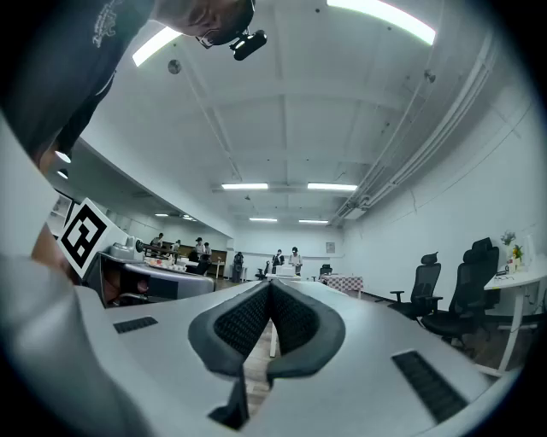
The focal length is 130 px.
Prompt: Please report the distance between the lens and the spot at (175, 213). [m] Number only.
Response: 5.60

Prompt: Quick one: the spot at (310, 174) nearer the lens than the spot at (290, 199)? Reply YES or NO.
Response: YES

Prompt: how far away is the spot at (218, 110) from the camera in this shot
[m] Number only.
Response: 2.18

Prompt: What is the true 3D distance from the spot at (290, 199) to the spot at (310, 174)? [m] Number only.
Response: 1.46

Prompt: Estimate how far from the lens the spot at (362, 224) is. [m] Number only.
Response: 4.38

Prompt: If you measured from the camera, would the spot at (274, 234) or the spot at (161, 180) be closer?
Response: spot at (161, 180)

